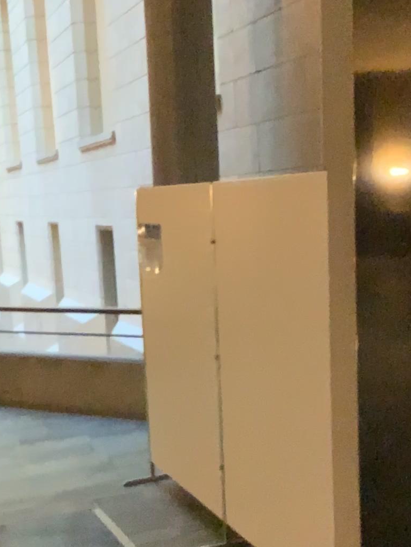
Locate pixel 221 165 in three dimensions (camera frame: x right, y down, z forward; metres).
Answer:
(0.08, -0.55, 4.40)

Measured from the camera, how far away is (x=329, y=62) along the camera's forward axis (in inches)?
102

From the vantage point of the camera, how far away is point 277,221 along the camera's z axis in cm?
364

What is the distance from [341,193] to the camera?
2.58m

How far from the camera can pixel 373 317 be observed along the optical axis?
2494 millimetres

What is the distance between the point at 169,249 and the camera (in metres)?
4.97

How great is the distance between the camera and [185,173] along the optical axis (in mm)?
4871

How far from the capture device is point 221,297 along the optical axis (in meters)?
4.44

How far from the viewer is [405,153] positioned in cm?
227

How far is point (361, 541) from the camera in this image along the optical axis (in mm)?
2666

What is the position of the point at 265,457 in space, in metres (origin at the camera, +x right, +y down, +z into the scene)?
(0.28, 0.87, 3.98)

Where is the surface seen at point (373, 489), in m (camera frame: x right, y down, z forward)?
(0.52, 0.66, 2.59)
